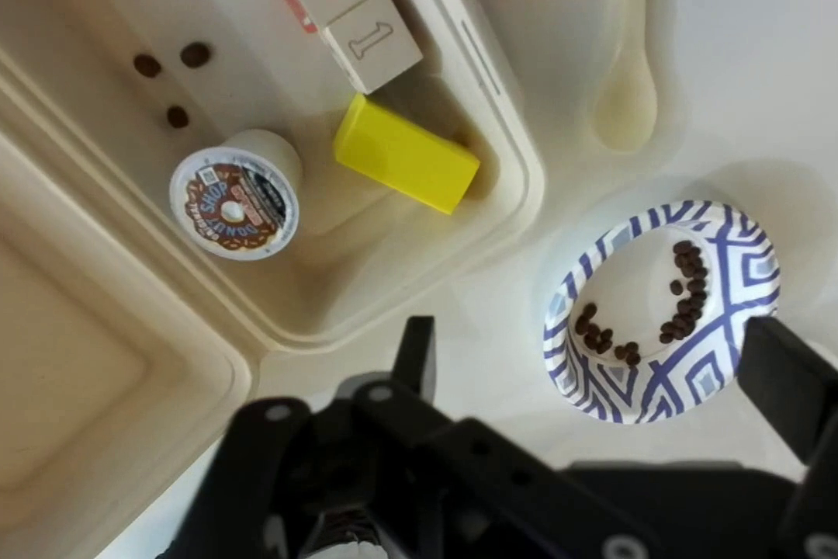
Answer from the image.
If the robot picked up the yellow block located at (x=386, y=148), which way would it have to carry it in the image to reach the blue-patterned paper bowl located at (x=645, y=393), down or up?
Down.
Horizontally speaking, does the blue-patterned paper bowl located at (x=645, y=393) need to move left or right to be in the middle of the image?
Left.
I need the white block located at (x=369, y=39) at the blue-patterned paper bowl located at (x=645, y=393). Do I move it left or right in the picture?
Right.
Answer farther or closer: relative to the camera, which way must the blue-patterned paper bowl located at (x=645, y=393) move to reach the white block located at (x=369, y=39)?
Closer.
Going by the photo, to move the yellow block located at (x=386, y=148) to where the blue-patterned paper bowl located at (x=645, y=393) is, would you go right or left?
Right.
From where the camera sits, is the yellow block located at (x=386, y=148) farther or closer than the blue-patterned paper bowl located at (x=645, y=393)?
Closer.
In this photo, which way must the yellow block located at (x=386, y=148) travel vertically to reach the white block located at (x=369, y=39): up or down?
Up.
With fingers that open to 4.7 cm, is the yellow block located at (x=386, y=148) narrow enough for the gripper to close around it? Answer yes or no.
Yes.
